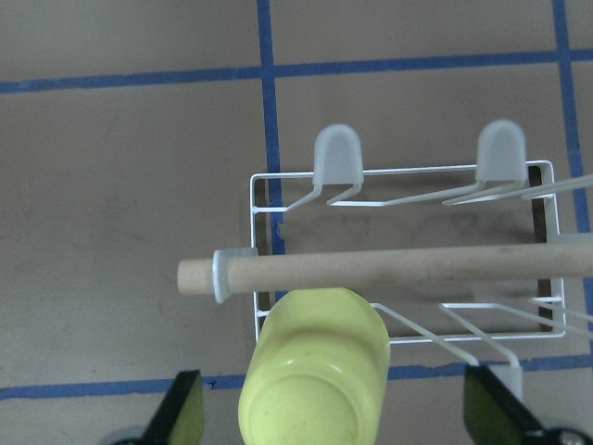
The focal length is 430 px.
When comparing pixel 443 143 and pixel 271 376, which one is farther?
pixel 443 143

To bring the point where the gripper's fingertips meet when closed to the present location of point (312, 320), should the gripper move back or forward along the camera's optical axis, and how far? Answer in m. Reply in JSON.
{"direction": "forward", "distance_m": 0.037}

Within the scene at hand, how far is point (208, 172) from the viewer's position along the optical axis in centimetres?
33.6

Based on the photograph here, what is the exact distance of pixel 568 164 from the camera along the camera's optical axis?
0.335 meters

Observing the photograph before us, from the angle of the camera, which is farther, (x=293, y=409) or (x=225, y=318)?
(x=225, y=318)

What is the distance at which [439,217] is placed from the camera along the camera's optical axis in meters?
0.334

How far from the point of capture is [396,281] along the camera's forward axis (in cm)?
16.0

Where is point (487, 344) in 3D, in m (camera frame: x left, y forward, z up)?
(-0.145, 0.329, -0.092)

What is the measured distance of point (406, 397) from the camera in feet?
1.079

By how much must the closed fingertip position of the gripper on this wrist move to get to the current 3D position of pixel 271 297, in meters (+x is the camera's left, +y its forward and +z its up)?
(0.033, 0.170, 0.002)

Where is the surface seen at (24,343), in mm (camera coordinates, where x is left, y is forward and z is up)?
(211, 330, -92)

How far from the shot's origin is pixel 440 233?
33.4 centimetres

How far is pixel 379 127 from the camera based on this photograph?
33.7 cm

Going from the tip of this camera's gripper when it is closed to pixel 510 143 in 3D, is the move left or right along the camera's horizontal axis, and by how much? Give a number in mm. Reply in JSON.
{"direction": "right", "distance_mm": 74}

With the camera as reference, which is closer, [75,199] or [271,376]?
[271,376]

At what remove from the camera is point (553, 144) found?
336 mm

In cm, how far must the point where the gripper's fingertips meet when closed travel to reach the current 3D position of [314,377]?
1.3

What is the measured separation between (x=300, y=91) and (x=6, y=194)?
0.243 metres

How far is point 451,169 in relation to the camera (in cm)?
33.3

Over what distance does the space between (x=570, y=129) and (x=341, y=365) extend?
0.285m

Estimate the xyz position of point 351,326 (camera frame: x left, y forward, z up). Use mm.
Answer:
(-25, 197, -47)

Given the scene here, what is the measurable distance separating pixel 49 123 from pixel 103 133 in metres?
0.043

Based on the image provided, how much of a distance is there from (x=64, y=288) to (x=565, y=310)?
38.5cm

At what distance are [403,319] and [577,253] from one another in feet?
0.601

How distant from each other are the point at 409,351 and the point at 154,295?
20.1cm
